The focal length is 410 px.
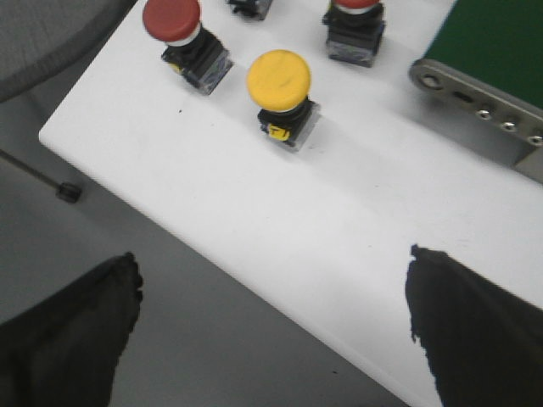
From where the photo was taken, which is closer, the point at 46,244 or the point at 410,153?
the point at 410,153

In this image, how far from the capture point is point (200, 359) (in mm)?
989

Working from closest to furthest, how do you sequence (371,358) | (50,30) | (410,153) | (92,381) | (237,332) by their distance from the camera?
(92,381)
(371,358)
(410,153)
(50,30)
(237,332)

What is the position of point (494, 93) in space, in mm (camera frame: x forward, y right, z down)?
(221, 117, -48)

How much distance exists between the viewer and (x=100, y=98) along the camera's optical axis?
1.115 feet

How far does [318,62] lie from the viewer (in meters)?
0.317

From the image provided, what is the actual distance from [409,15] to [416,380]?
0.253 metres

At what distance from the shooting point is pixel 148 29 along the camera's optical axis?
259mm

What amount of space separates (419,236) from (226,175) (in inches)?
5.51

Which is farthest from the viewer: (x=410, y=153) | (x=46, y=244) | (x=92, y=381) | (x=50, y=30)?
(x=46, y=244)

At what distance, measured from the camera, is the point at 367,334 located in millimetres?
263

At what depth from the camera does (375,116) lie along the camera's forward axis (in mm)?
300

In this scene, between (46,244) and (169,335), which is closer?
(169,335)

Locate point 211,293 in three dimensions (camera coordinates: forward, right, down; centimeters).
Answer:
(102.5, -14.9, 26.9)

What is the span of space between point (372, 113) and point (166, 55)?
5.93 inches

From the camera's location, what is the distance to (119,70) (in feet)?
1.128

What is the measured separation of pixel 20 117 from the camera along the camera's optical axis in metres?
1.239

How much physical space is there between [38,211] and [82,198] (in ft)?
0.418

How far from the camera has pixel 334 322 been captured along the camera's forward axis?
0.877 feet

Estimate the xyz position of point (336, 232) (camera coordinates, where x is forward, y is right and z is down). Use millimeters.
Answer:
(283, 44, 33)

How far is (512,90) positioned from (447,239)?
0.329 feet

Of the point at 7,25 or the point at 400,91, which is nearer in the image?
the point at 400,91

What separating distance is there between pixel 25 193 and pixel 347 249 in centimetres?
114.8
